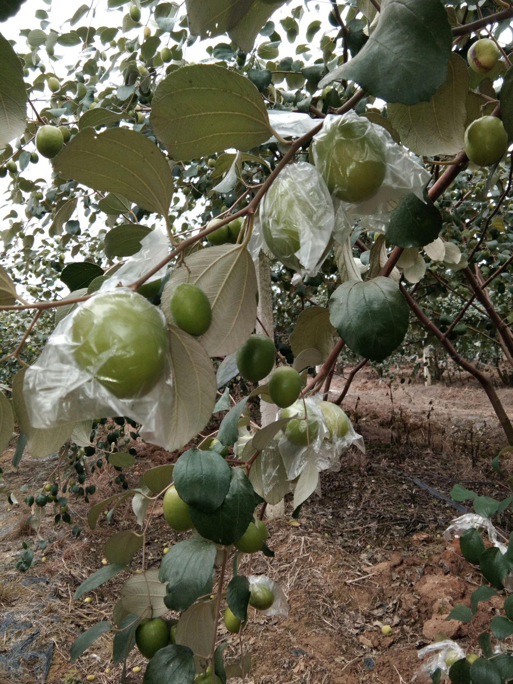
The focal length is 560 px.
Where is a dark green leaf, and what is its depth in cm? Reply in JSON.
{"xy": [118, 166], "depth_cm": 37.3}
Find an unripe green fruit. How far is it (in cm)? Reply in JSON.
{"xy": [120, 343], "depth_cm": 33.0}
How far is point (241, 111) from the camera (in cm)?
39.0
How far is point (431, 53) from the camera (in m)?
0.345
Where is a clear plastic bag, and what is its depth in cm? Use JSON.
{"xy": [104, 375], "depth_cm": 33.1}
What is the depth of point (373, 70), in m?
0.343
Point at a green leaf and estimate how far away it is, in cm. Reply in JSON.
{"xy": [188, 388], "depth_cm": 38.2}
